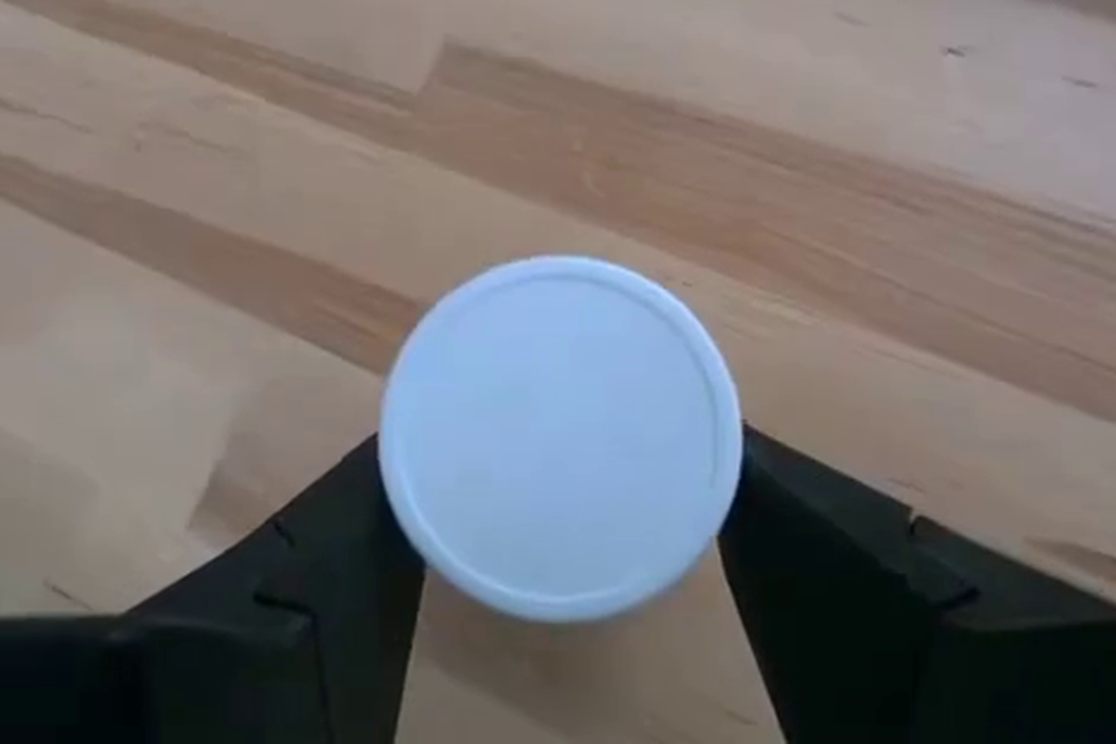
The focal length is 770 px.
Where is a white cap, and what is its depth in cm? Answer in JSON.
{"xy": [558, 446], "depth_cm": 7.7}
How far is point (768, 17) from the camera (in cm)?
13.6
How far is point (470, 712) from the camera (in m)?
0.124
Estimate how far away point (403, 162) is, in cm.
14.2
